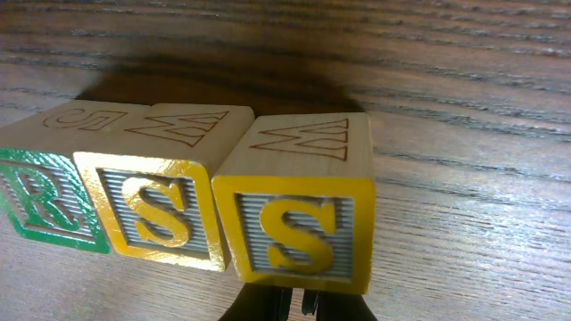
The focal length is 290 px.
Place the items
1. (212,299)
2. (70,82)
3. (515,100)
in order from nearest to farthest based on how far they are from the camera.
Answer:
(515,100) → (70,82) → (212,299)

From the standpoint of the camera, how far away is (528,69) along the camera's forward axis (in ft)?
0.199

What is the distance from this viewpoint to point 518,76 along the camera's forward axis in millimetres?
62

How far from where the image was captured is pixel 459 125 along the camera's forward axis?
69 mm

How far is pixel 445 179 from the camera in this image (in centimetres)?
7.7

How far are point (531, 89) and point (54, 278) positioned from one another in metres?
0.212

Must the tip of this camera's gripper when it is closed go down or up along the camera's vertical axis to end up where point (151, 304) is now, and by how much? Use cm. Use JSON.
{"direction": "down", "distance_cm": 3.8}

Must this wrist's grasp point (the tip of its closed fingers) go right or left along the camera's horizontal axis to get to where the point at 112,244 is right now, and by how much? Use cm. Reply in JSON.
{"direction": "left", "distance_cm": 4.2}

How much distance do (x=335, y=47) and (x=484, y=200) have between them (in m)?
0.057

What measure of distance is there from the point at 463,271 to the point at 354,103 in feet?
0.216

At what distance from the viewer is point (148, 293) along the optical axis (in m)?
0.139

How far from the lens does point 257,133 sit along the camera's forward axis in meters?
0.067

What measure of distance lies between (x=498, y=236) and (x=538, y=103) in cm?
4.0

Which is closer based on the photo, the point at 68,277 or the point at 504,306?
the point at 504,306

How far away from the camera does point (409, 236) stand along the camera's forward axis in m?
0.089

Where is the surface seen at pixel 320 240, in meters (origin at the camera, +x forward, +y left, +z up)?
(0.056, -0.007, -0.016)

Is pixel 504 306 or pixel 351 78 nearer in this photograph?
pixel 351 78

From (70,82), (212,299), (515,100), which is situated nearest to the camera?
(515,100)

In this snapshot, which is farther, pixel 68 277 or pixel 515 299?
pixel 68 277

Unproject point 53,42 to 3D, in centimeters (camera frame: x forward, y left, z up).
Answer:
(8.2, 6.5, 3.4)

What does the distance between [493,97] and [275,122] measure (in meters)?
0.050

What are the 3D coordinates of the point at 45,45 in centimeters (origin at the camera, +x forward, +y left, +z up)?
(8.3, 6.9, 3.3)

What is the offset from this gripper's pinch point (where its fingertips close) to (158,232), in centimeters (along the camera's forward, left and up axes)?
(-2.9, 2.8, 1.8)

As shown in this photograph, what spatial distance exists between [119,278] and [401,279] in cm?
12.7

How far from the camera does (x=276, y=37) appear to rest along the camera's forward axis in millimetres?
69

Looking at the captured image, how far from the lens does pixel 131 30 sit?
7.5cm

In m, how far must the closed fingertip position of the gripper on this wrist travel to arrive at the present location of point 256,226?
0.043
